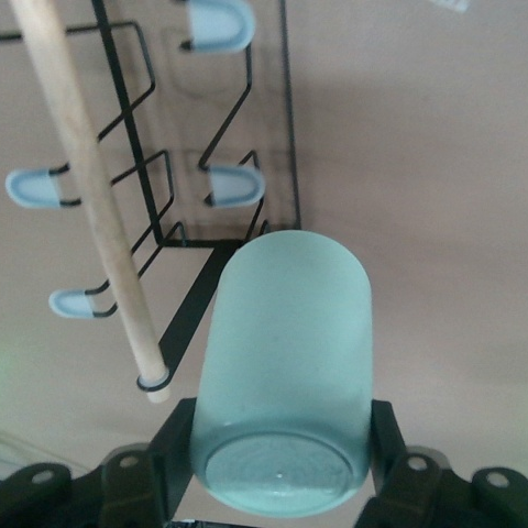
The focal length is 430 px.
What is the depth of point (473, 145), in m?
0.327
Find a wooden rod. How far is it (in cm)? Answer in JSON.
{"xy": [39, 17], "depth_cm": 14.4}
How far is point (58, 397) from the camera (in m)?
0.531
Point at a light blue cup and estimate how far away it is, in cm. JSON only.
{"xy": [281, 448], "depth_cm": 12.0}
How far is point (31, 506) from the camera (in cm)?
9.6
